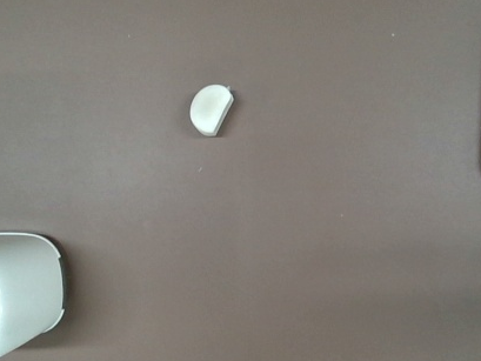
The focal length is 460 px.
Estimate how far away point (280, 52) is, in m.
0.595
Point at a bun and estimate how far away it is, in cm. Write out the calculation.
Location: (211, 109)
Edges: (197, 131), (221, 85)
Apparent span = √((221 − 197)² + (131 − 85)²) = 52 px
Actual span ≈ 6.5 cm
Distance = focal length × actual span / apparent span = 460 × 6.5 / 52 = 57.5 cm
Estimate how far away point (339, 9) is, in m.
0.590
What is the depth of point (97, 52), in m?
0.600
